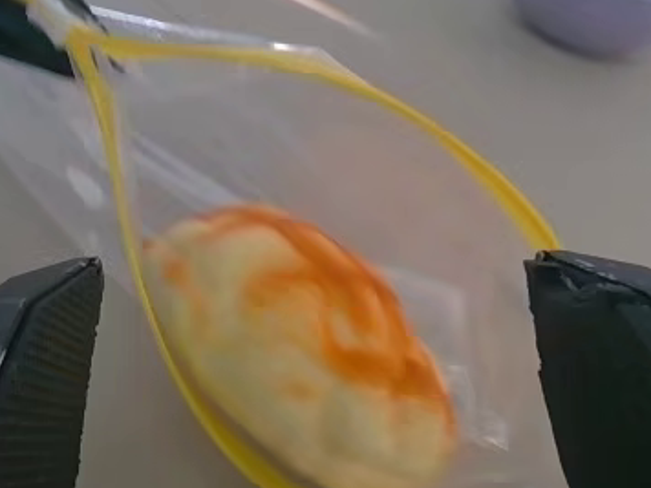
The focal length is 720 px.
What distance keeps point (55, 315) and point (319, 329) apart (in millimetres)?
103

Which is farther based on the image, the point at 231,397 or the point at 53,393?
the point at 231,397

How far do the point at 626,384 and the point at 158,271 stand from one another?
5.51 inches

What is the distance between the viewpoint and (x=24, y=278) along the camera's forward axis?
0.085 m

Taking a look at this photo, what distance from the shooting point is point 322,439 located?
17.1 centimetres

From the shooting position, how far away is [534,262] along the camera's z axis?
0.104m

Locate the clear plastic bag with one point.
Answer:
[222,148]

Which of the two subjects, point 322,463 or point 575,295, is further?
point 322,463

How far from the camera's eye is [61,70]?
0.636ft

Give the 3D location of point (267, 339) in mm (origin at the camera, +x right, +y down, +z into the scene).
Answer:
(-14, 23, 177)

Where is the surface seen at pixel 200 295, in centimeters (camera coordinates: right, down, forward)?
(-3.3, 1.3, 18.5)

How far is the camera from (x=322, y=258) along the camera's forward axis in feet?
0.628

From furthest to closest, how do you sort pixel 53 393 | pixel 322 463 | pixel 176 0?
pixel 176 0 → pixel 322 463 → pixel 53 393

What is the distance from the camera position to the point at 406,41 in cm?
45.8

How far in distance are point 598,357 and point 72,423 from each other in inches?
2.45

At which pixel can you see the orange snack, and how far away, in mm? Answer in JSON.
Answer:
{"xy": [304, 350], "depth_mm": 176}

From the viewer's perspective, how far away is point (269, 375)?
0.570 feet

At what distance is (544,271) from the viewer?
10.0cm
